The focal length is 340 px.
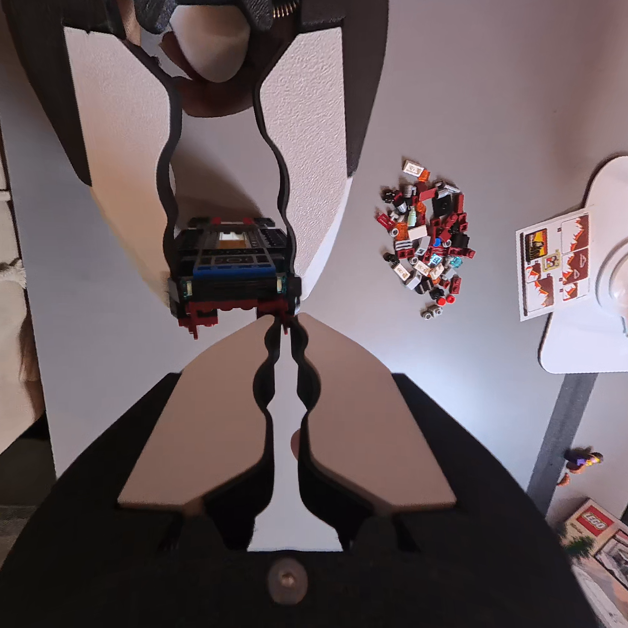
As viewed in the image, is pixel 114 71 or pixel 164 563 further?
pixel 114 71

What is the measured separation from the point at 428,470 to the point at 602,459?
58.7 centimetres

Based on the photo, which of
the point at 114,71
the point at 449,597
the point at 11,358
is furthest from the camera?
the point at 11,358

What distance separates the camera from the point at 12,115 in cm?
23.6

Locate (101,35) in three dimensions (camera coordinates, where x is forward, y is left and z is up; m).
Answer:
(0.096, 0.059, 0.075)

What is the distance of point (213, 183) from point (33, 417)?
0.28 meters

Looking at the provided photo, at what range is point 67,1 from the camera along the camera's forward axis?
0.09 metres

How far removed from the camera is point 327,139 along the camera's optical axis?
119 millimetres

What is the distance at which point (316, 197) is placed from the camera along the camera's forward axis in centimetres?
12.8

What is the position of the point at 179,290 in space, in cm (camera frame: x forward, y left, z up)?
(12.7, 5.1, 0.8)

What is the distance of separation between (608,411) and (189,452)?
574 mm

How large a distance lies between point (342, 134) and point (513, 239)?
1.016 feet

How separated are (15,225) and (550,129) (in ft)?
1.52

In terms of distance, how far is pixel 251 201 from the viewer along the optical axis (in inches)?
11.52

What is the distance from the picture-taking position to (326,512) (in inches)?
2.76

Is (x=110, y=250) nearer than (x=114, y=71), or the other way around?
(x=114, y=71)

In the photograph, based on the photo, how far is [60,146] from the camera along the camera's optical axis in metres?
0.25

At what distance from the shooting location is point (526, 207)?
360 millimetres

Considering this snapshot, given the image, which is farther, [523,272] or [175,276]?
[523,272]

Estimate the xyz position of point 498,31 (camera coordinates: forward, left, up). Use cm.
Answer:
(31.1, -14.6, 22.6)

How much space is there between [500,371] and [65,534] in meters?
0.44

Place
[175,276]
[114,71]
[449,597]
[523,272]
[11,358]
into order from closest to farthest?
[449,597] → [114,71] → [175,276] → [11,358] → [523,272]

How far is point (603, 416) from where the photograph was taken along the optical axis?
1.537 feet
